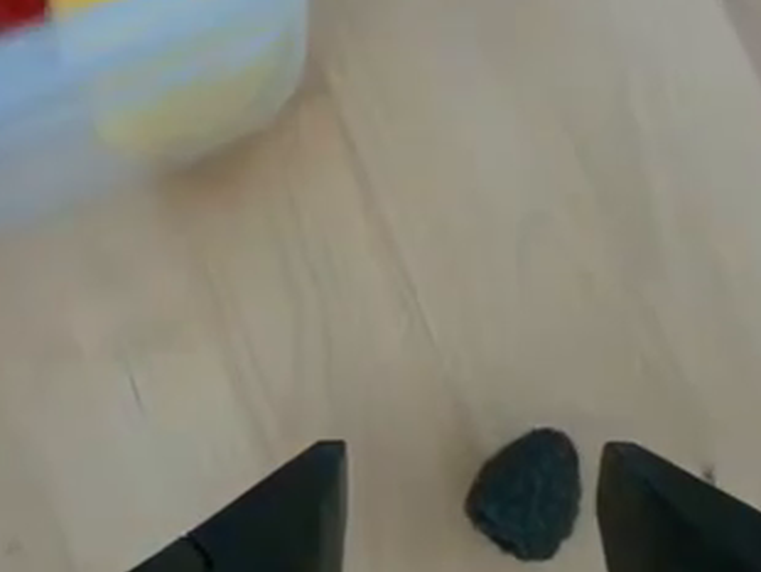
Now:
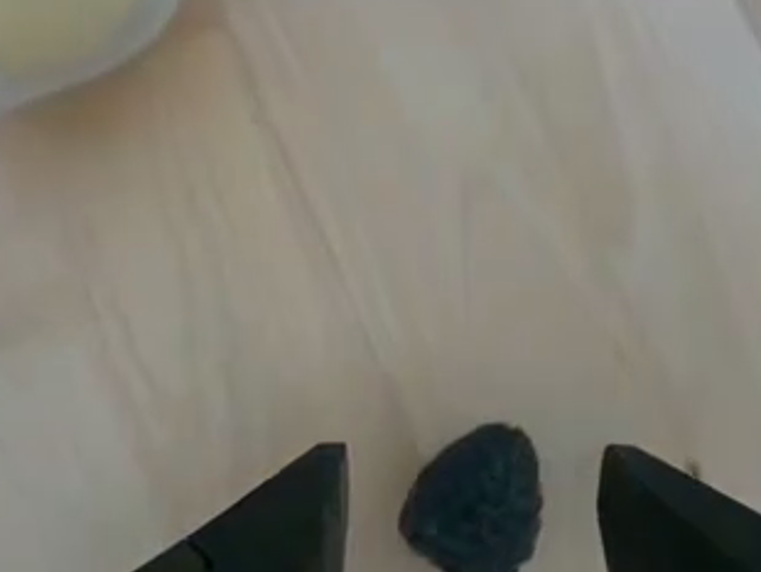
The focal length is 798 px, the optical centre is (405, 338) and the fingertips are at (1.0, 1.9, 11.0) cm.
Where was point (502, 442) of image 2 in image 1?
[549, 443]
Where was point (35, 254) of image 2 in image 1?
[175, 282]
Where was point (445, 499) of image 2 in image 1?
[502, 488]
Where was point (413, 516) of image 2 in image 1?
[477, 501]
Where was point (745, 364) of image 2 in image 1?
[756, 380]
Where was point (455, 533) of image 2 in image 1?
[508, 516]
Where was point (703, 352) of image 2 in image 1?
[720, 368]
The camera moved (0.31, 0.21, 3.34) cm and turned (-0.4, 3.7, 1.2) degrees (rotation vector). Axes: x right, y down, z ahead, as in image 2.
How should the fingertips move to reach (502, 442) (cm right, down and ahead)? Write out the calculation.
Match in image 1: (549, 443)
Lens distortion: small
Without the rotation = (549, 443) rotated by (0.4, -3.7, -1.2) degrees = (498, 434)
Parallax in y = 434 - 442 = -8 px, too small to triangulate
Estimated depth: about 13.9 cm
Right of the camera = (x - centre x) * depth / focal length = (502 - 405) * 13.9 / 798 = 1.7 cm
Down from the camera = (y - centre y) * depth / focal length = (442 - 338) * 13.9 / 798 = 1.8 cm
From the fingertips = (right, down, depth) - fingertips = (1.7, 1.8, 13.9) - (1.0, 1.9, 11.0) = (0.7, -0.1, 2.9) cm
If I closed now, would that point be between the fingertips? no
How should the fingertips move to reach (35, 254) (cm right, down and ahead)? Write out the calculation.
Match in image 1: (175, 282)
Lens distortion: small
Without the rotation = (175, 282) rotated by (0.4, -3.7, -1.2) degrees = (117, 281)
Parallax in x = 117 - 35 = 82 px
Pixels from centre = 117 - 405 = -288 px
Depth = (focal length * move right - pixels from centre * move ahead) / parallax = (798 * 0.31 - (-288) * 3.34) / 82 = (247.38 - (-961.92)) / 82 = 1209.3 / 82 = 14.7 cm
Right of the camera = (x - centre x) * depth / focal length = (35 - 405) * 14.7 / 798 = -6.8 cm
Down from the camera = (y - centre y) * depth / focal length = (254 - 338) * 14.7 / 798 = -1.5 cm
From the fingertips = (right, down, depth) - fingertips = (-6.8, -1.5, 14.7) - (1.0, 1.9, 11.0) = (-7.8, -3.4, 3.7) cm
If I closed now, would that point be between the fingertips? no
